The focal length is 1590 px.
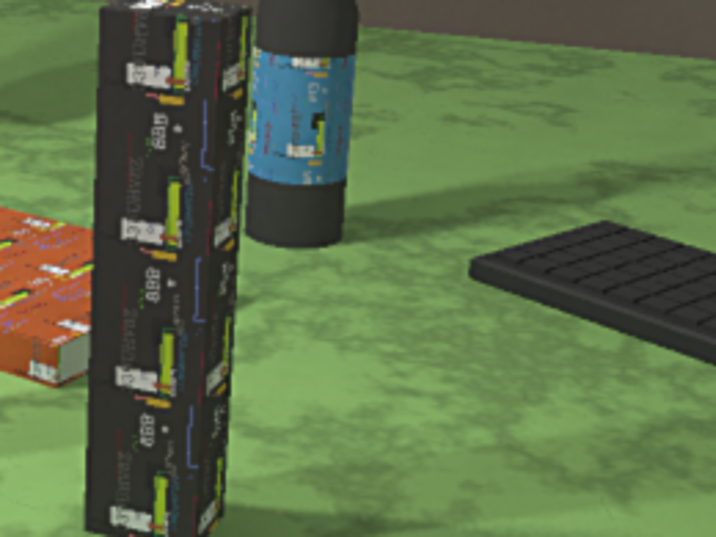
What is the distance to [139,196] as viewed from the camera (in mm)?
554

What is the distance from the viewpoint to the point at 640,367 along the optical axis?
2.654 ft

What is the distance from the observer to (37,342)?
72.1cm

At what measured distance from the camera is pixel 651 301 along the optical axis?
2.798 ft

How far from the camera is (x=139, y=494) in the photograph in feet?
1.93

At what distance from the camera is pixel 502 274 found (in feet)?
2.94

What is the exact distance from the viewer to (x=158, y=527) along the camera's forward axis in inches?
23.28

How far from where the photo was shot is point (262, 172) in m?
0.94

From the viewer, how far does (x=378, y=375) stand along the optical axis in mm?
770
